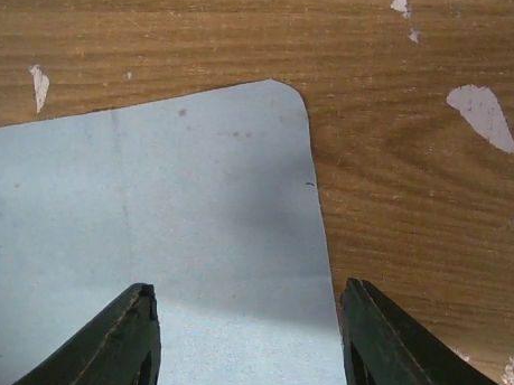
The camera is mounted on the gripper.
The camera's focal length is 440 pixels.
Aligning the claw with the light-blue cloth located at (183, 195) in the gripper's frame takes 2 cm to the left and 0 cm up.
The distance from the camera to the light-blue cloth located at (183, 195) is 14 cm.
